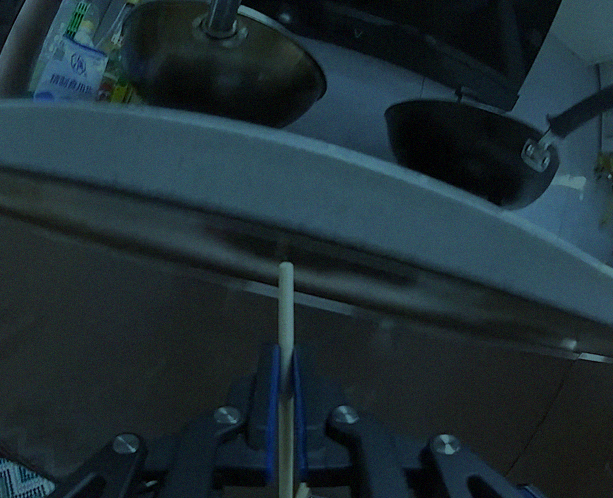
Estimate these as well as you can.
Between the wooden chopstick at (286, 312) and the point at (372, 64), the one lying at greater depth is the point at (372, 64).
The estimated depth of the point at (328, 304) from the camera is 0.181 m.
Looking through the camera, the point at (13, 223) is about 0.155 m away.
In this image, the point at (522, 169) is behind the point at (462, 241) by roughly 0.206 m.
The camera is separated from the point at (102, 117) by 0.147 m.
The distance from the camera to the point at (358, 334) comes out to 0.187 m.
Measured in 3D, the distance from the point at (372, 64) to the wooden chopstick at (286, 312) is 0.774 m.
